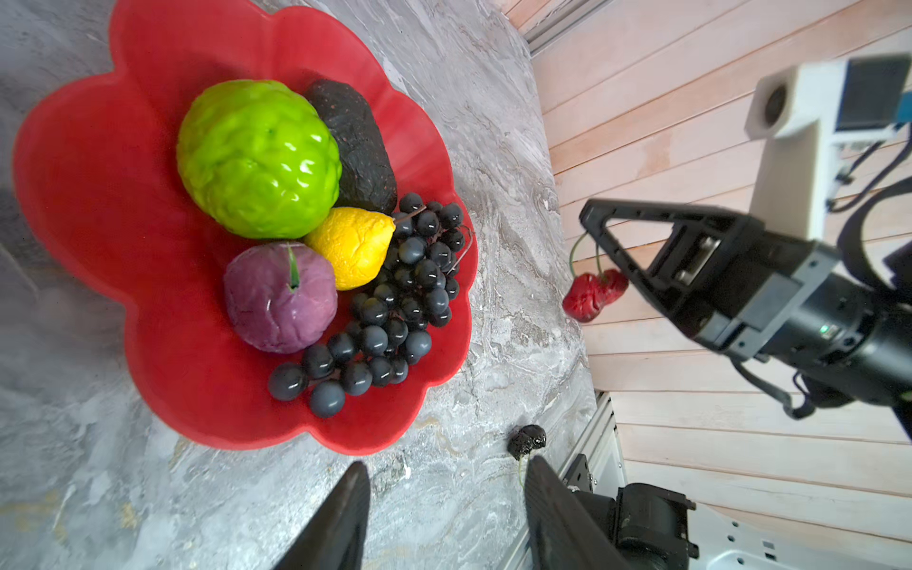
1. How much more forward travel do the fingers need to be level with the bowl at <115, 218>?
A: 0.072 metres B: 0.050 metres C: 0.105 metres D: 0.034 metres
A
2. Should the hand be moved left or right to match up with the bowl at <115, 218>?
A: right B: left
B
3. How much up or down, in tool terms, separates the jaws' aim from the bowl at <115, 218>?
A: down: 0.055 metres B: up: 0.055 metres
B
